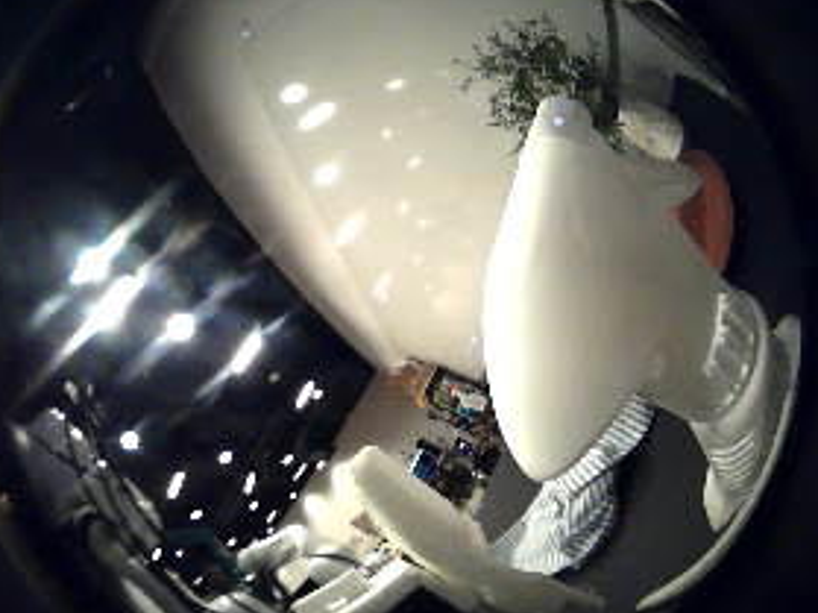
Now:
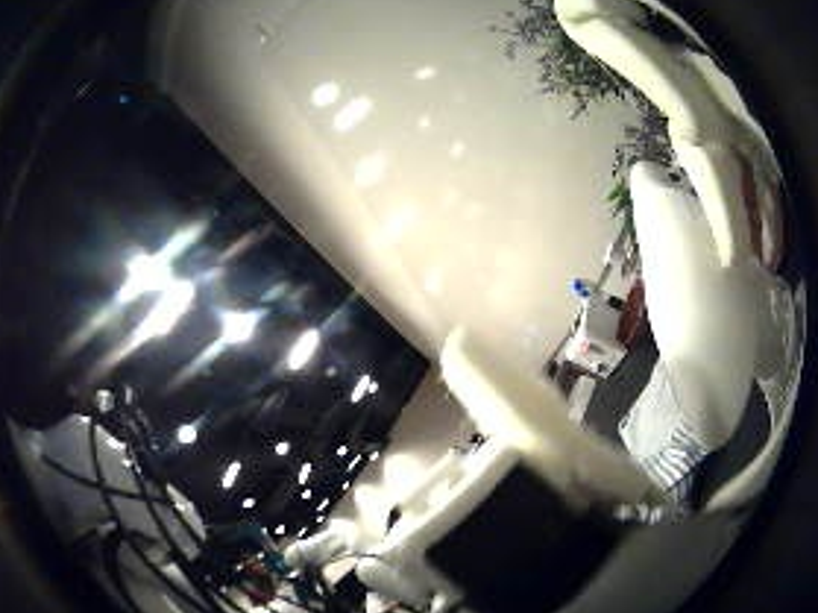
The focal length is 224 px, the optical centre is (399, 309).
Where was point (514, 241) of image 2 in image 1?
[459, 256]
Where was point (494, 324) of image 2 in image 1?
[438, 332]
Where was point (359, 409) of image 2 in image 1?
[303, 416]
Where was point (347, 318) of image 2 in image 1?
[293, 322]
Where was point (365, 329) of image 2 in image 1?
[311, 333]
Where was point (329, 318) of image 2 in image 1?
[276, 321]
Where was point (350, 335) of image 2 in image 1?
[296, 339]
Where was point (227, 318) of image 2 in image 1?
[171, 315]
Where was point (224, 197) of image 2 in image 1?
[180, 187]
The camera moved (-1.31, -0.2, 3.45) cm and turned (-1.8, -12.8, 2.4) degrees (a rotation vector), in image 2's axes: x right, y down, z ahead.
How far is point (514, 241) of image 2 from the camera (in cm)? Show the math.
Same point in image 1: (459, 256)
Lens distortion: too large to triangulate
Depth ≈ 91.6 cm
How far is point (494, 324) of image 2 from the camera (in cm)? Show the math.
Same point in image 1: (438, 332)
Lens distortion: small
Corrected for the turn = (438, 332) rotated by (1.8, 12.8, -2.4) degrees = (493, 323)
Parallax in x = 493 - 494 = -1 px, too small to triangulate
Depth ≈ 154.7 cm
